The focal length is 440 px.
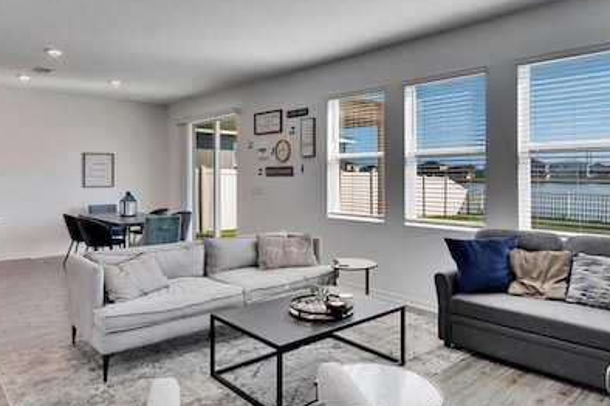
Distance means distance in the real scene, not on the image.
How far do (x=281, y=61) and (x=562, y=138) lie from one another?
3.14m

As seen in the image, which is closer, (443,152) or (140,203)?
(443,152)

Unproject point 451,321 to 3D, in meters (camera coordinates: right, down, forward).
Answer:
(1.11, 0.89, 3.39)

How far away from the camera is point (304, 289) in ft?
12.9

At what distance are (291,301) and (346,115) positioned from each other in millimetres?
2807

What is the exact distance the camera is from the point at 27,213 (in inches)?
277

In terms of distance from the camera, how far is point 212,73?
5.89 meters

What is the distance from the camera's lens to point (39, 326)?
154 inches

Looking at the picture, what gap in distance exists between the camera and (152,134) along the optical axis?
8.39 m

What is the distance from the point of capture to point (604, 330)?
264cm

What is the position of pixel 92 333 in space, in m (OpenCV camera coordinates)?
(-1.43, 0.87, 3.01)

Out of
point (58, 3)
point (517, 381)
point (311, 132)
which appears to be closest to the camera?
point (517, 381)

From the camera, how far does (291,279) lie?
3.88 m

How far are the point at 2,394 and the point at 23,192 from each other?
17.0ft

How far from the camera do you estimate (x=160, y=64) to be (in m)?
5.37

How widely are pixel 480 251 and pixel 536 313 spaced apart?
62 centimetres

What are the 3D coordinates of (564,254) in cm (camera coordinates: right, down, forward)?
(189, 37, 324)

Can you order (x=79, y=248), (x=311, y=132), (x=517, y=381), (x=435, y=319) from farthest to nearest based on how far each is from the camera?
1. (x=79, y=248)
2. (x=311, y=132)
3. (x=435, y=319)
4. (x=517, y=381)

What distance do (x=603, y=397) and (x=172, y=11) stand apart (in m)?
4.10

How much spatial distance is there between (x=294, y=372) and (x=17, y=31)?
395 centimetres

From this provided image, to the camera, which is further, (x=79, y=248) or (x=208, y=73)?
(x=79, y=248)

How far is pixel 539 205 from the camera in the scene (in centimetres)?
373

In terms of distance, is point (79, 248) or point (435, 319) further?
point (79, 248)
